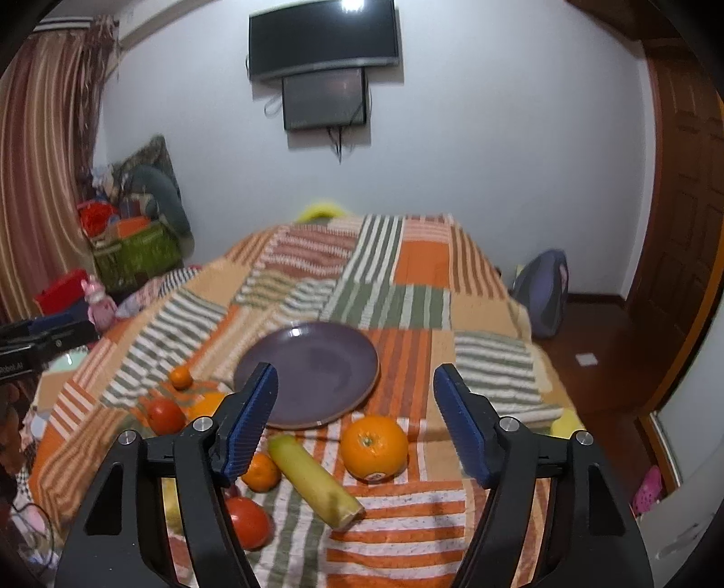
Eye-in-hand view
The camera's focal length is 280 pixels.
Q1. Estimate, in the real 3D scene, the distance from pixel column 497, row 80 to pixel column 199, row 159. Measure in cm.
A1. approx 167.2 cm

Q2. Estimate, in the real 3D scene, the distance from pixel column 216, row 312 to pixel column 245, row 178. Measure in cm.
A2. approx 114.0 cm

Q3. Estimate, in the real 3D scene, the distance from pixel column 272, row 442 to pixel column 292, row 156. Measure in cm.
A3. approx 137.2 cm

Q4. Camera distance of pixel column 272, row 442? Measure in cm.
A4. Estimated at 23.6 cm.

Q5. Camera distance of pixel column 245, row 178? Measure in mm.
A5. It's roughly 1352 mm from the lens.

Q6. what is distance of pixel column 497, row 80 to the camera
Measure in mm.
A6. Approximately 928 mm.

